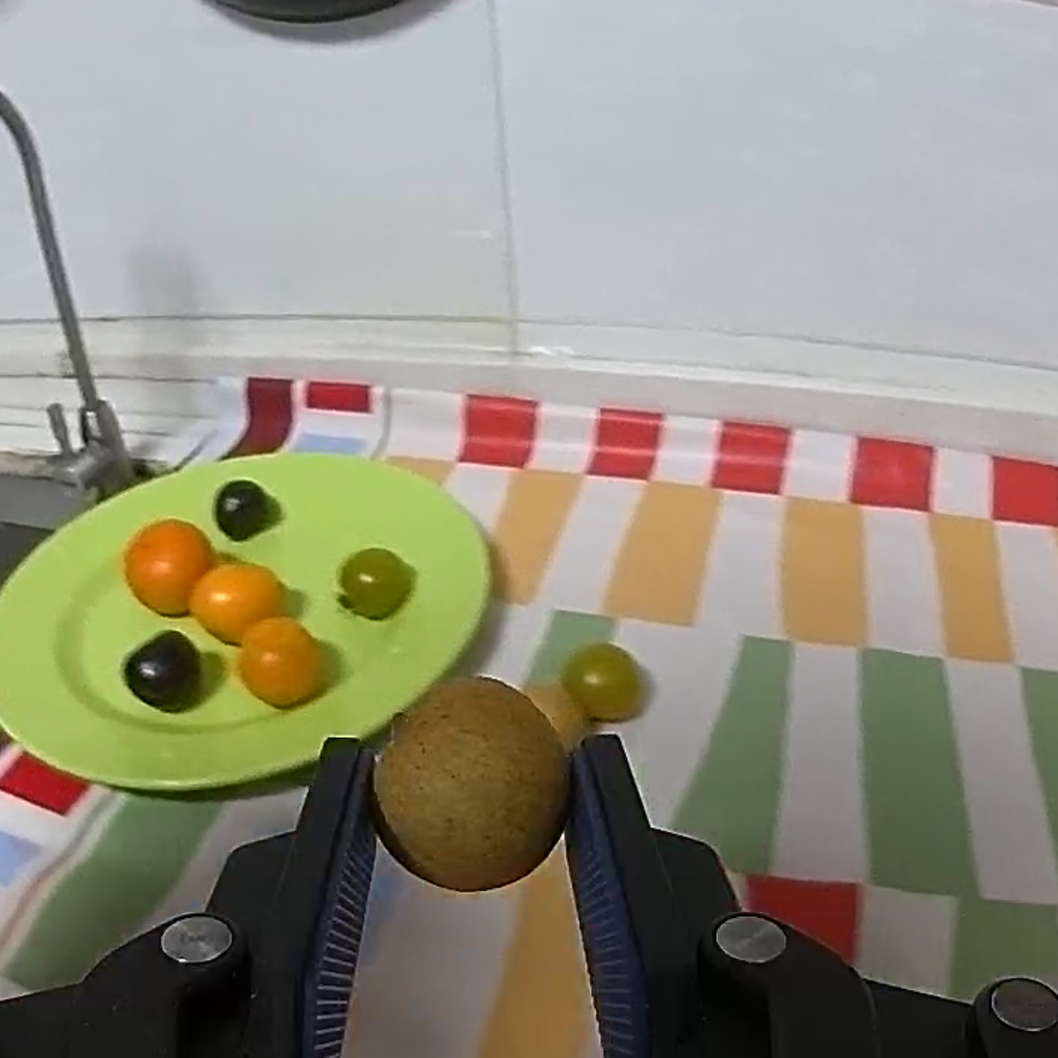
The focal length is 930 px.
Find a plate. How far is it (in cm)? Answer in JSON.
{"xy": [59, 631], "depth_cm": 37.2}
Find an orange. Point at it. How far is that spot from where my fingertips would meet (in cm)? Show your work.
Where the fingertips would meet: at (477, 771), depth ≈ 12.9 cm
Orange: at (167, 556), depth ≈ 37.2 cm
Forward = object depth − fingertip depth = 37.2 − 12.9 = 24.3 cm
Right of the fingertips ≈ -12.7 cm
Down from the fingertips ≈ -2.0 cm
Straight-line distance = √(forward² + right² + down²) = √(24.3² + (-12.7)² + (-2.0)²) = 27.5 cm
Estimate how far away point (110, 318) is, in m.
0.57
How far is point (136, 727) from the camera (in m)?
0.32
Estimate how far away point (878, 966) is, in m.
0.23
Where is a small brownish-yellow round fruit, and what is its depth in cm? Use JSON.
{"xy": [468, 780], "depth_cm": 10.6}
